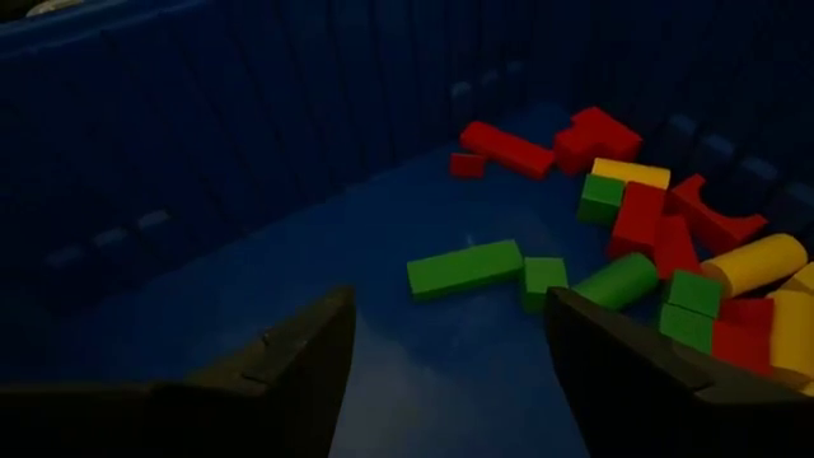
**Question:** Left/right offset of the yellow block at (770, 258) with respect to the end effector (metres)? Round it.
**Answer:** Best guess: 0.24 meters to the right.

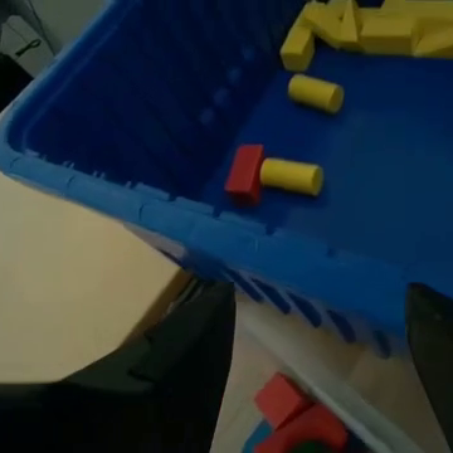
**Question:** Left/right offset of the flat-faced red plastic block at (243, 186) with respect to the end effector (metres)? Round it.
**Answer:** Best guess: 0.06 meters to the left.

